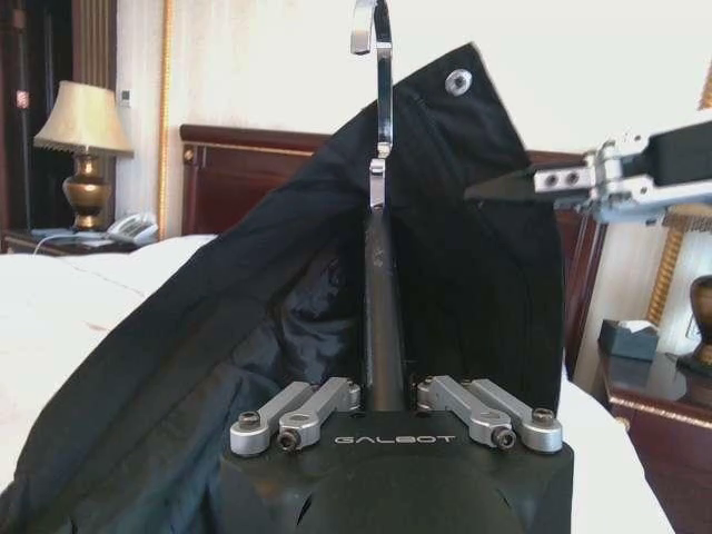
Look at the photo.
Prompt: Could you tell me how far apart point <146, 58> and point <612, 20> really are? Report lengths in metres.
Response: 2.17

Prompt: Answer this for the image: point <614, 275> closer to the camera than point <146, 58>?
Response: Yes

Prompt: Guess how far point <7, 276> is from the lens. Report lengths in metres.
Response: 1.33

